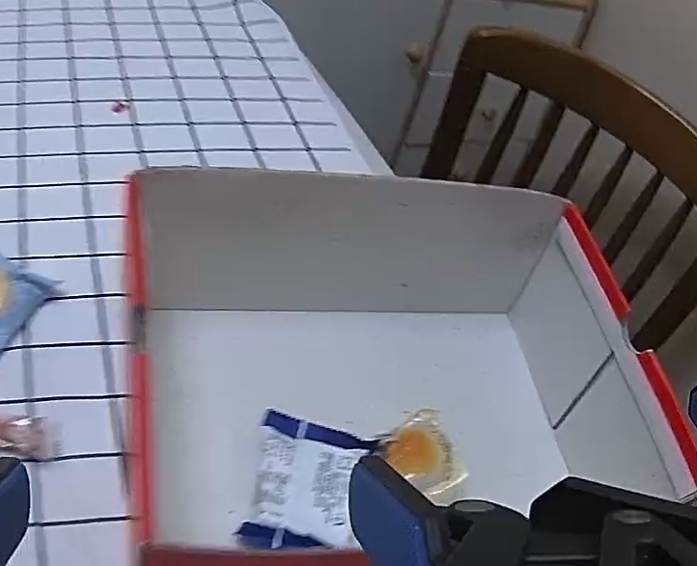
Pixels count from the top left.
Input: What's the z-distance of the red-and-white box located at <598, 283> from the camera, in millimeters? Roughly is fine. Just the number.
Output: 426
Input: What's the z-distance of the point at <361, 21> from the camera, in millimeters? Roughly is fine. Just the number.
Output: 938
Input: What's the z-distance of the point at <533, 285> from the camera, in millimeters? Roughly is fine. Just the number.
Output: 500
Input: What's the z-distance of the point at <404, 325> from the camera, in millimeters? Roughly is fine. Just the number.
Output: 495
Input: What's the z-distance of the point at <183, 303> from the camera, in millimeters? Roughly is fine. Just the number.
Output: 445
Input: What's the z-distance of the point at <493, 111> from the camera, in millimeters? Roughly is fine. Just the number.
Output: 1051
